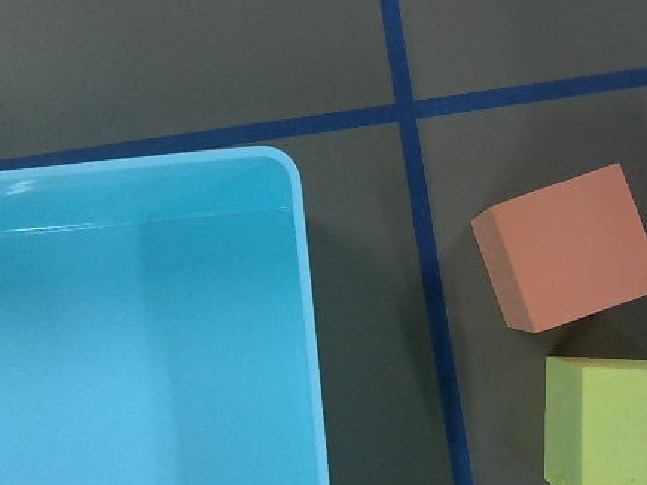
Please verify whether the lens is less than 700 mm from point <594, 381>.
Yep
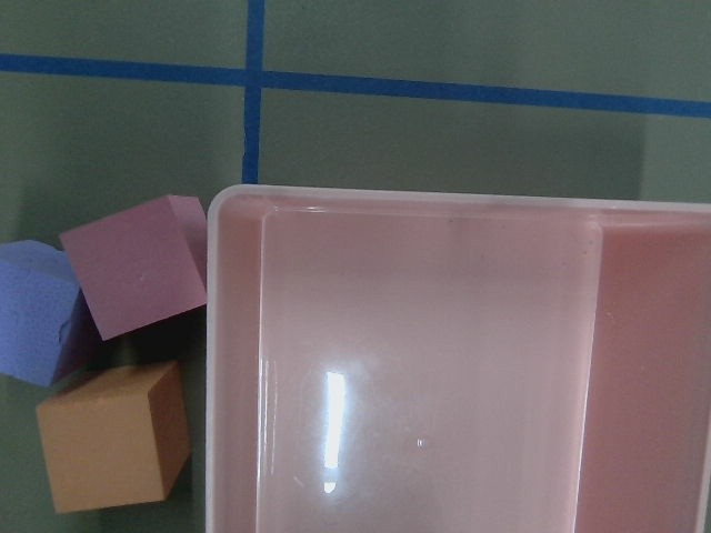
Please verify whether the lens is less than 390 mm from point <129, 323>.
Yep
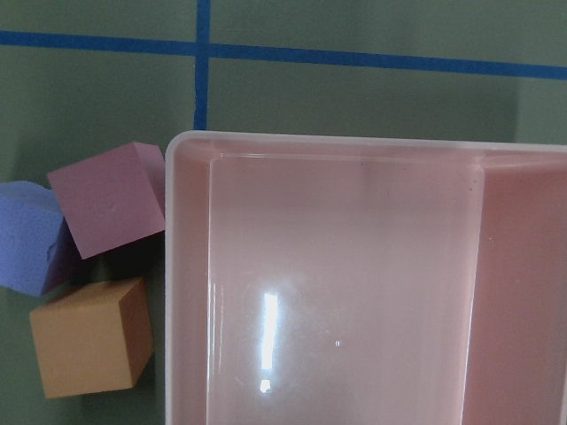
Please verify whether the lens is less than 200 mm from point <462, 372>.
Nope
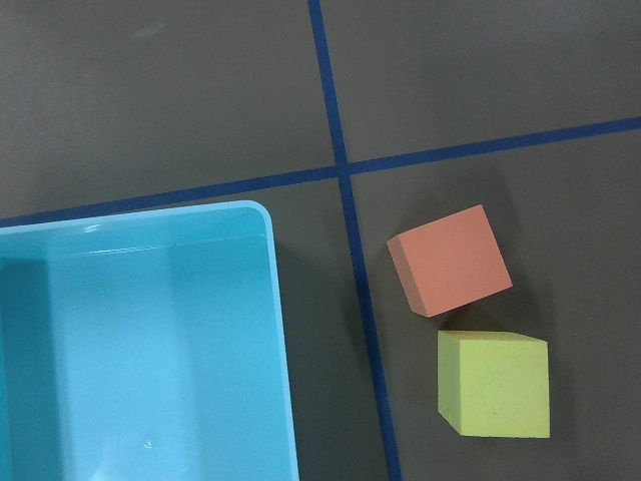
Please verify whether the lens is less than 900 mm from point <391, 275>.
Yep
